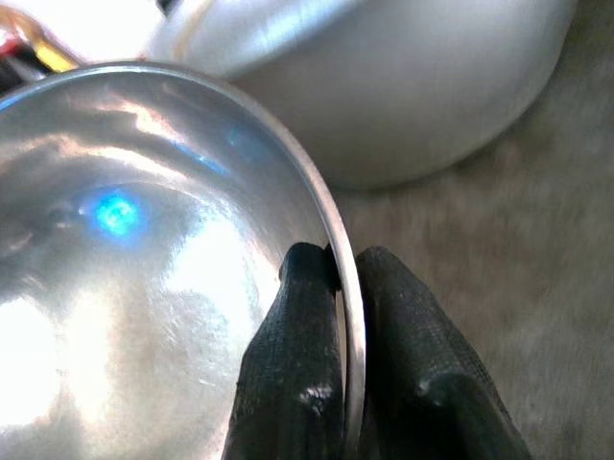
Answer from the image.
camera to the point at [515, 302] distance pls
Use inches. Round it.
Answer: 6
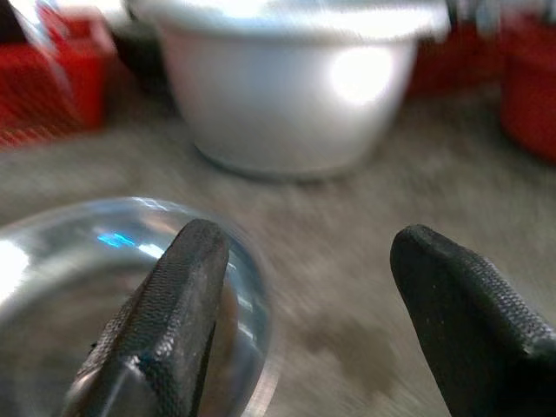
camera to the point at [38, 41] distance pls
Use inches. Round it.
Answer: 12
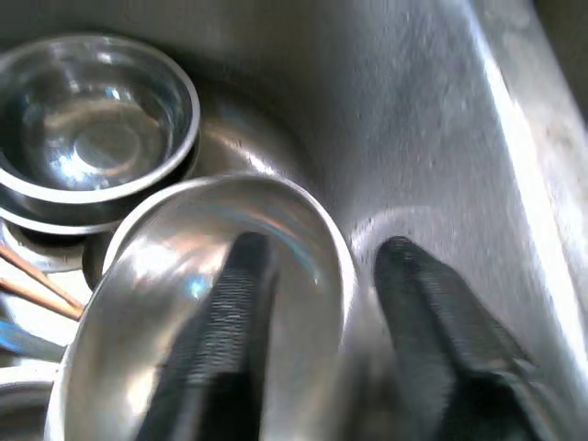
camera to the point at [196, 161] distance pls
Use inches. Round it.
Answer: 13
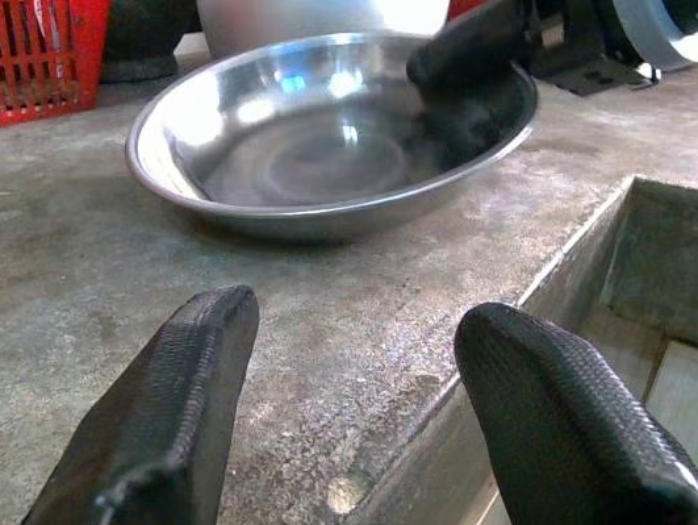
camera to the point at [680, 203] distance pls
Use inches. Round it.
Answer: 10
